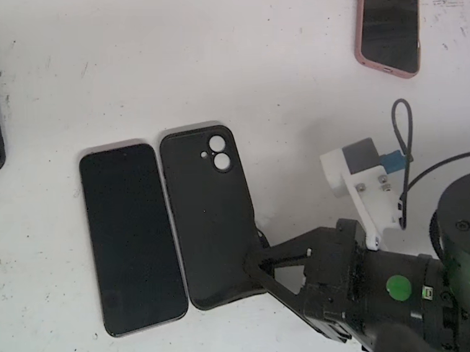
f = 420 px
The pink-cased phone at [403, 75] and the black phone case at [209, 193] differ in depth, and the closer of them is the black phone case.
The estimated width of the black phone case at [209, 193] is 3.0 inches.
